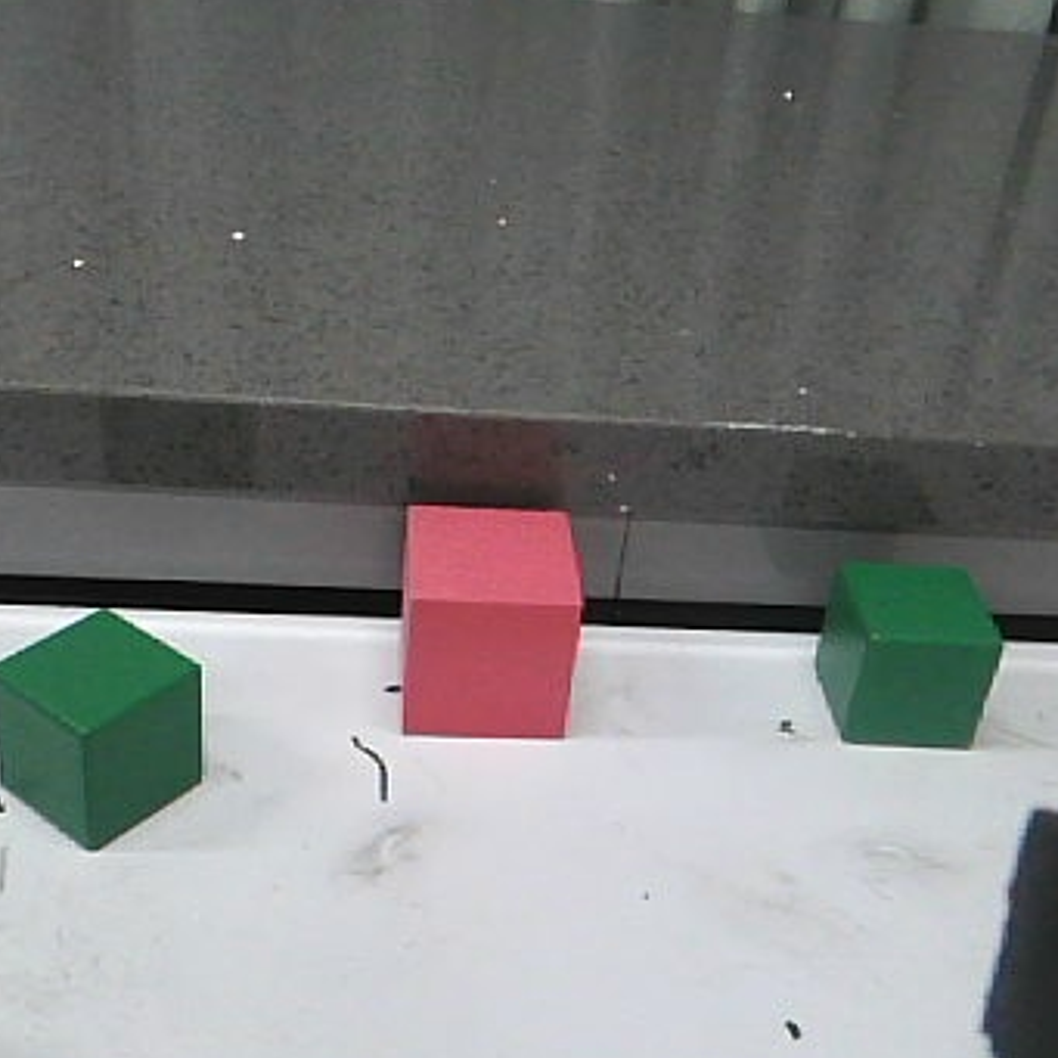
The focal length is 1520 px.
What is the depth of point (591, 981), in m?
0.45
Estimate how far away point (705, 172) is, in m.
0.79
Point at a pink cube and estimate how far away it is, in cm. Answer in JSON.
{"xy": [488, 572], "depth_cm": 52.4}
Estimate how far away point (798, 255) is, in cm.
70.3
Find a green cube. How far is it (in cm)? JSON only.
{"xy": [94, 708], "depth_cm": 46.6}
